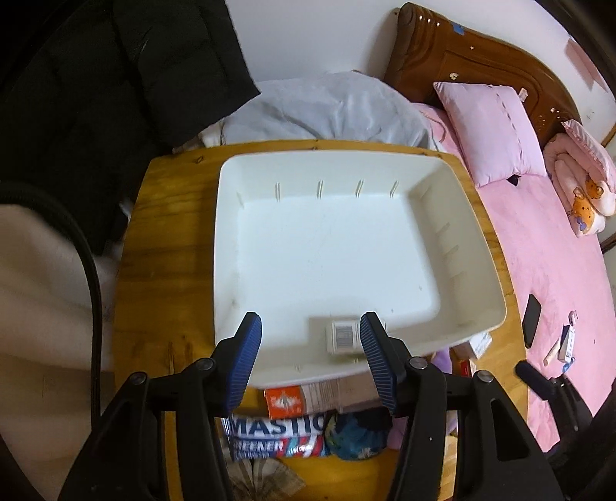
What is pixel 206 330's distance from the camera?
0.778 ft

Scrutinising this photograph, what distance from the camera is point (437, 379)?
6.2 cm

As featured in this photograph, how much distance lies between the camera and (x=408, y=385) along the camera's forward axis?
68mm

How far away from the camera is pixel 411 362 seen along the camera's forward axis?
7.4 centimetres

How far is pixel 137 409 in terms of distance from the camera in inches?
1.88

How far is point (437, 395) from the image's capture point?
56 mm

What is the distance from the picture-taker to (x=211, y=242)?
269mm

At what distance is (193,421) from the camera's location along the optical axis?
0.049m

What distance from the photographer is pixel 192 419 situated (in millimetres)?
49
